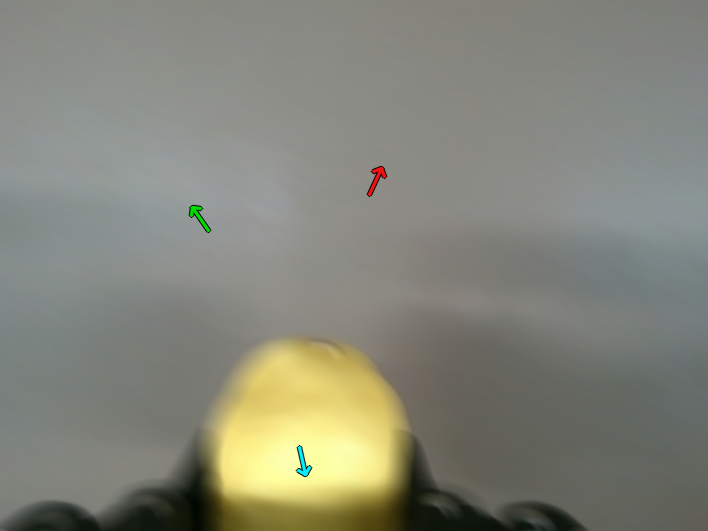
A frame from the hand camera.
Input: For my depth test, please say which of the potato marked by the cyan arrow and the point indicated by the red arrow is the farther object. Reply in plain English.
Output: Comparing how far the potato marked by the cyan arrow and the point indicated by the red arrow are from the camera, the farther is the point indicated by the red arrow.
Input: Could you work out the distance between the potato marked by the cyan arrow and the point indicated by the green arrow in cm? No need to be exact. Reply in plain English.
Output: The actual distance between the potato marked by the cyan arrow and the point indicated by the green arrow is close to 19 cm.
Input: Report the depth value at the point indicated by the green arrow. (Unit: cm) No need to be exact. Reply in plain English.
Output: Measured from the camera, the point indicated by the green arrow is 28 cm away.
